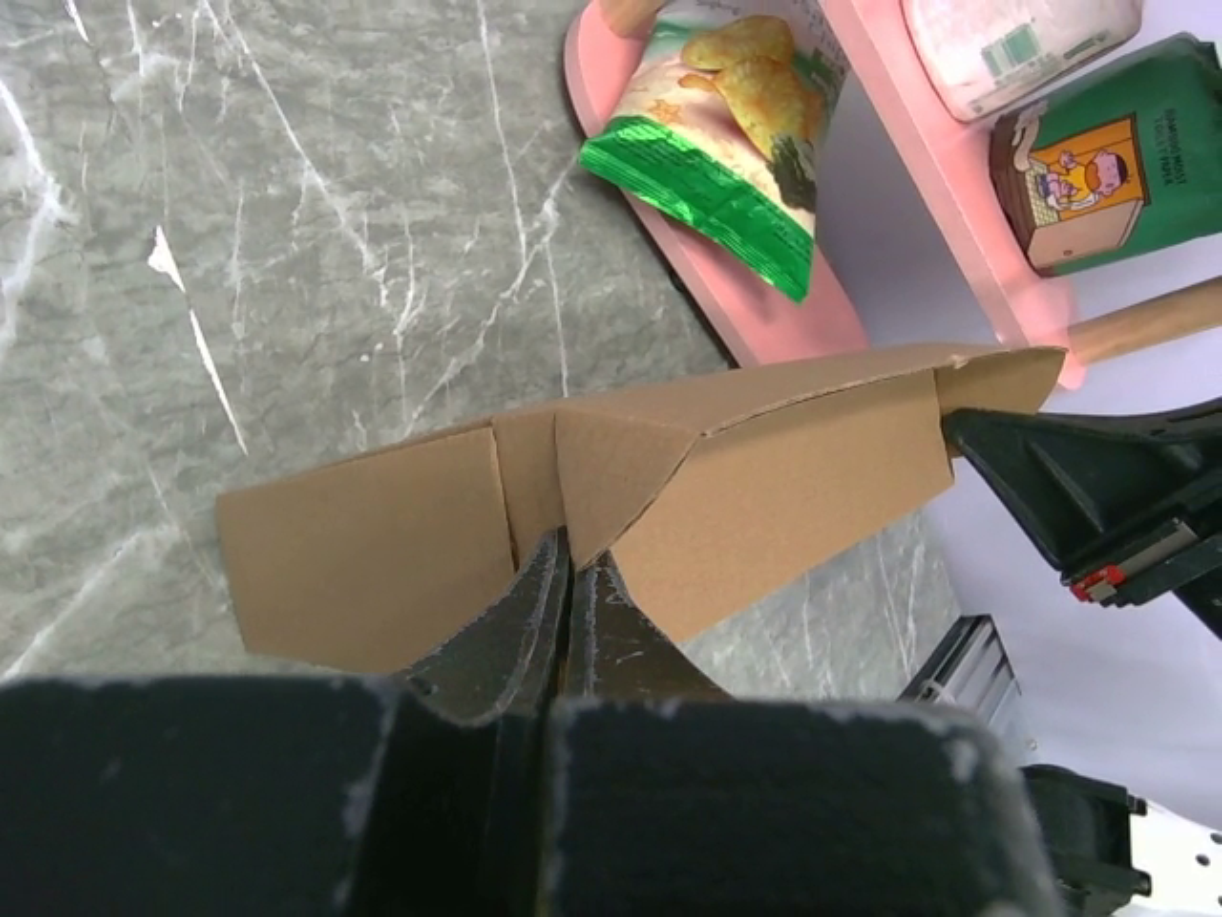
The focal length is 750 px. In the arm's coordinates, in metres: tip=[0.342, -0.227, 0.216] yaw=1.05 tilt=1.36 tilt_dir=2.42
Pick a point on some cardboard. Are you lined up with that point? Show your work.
Cardboard: at (718, 486)
Going straight down, the gripper lands at: (409, 603)
Offset right in the picture: about 0.055 m
Offset up in the picture: about 0.031 m
Picture right, in the arm's axes = (cos(yaw), sin(yaw)) = (cos(1.05), sin(1.05)) = (0.498, 0.867)
Picture up, in the arm's axes = (-sin(yaw), cos(yaw)) = (-0.867, 0.498)
Move = offset right * picture right + offset up * picture up = 0.055 * (0.498, 0.867) + 0.031 * (-0.867, 0.498) = (0.001, 0.063) m
New position = tip + move = (0.342, -0.227) + (0.001, 0.063) = (0.343, -0.164) m
Distance to move = sqrt(0.001^2 + 0.063^2) = 0.063 m
Lined up (within 0.02 m)? 0.063 >= 0.02, so no
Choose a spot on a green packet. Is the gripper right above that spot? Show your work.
Green packet: at (715, 132)
Going straight down, the gripper lands at: (409, 603)
Offset right in the picture: about 0.182 m
Offset up in the picture: about 0.324 m
Picture right, in the arm's axes = (cos(yaw), sin(yaw)) = (cos(1.05), sin(1.05)) = (0.498, 0.867)
Picture up, in the arm's axes = (-sin(yaw), cos(yaw)) = (-0.867, 0.498)
Move = offset right * picture right + offset up * picture up = 0.182 * (0.498, 0.867) + 0.324 * (-0.867, 0.498) = (-0.190, 0.319) m
New position = tip + move = (0.342, -0.227) + (-0.190, 0.319) = (0.152, 0.092) m
Distance to move = sqrt((-0.190)^2 + 0.319^2) = 0.371 m
Lined up (within 0.02 m)? 0.371 >= 0.02, so no
